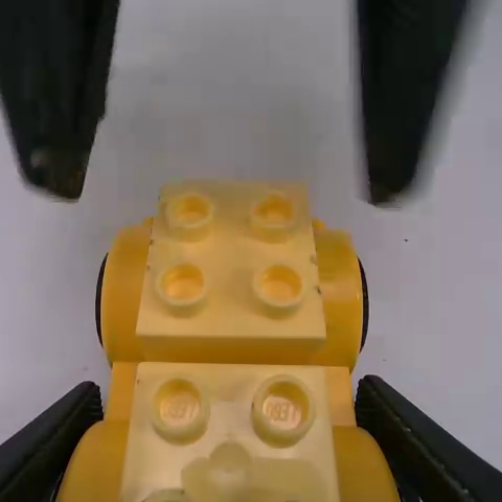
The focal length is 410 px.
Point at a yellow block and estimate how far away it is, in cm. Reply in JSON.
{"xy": [219, 431], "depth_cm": 6.5}
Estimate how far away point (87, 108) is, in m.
0.07
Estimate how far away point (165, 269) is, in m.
0.08
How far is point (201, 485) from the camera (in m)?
0.06
